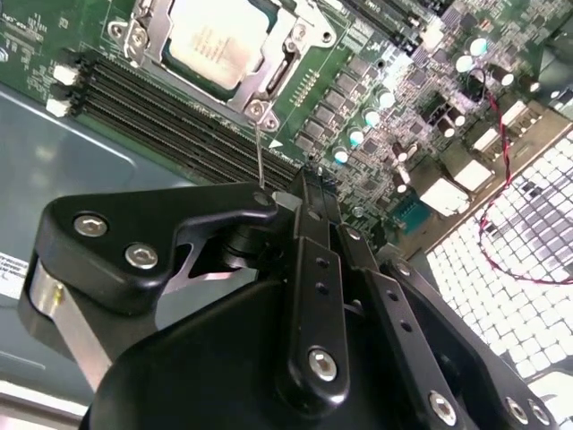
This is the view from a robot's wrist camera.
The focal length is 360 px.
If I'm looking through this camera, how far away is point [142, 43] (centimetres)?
18.1 centimetres
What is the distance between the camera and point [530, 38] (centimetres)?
17.7 centimetres
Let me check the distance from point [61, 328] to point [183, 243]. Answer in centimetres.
3.1 centimetres
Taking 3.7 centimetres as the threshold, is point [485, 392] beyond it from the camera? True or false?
true
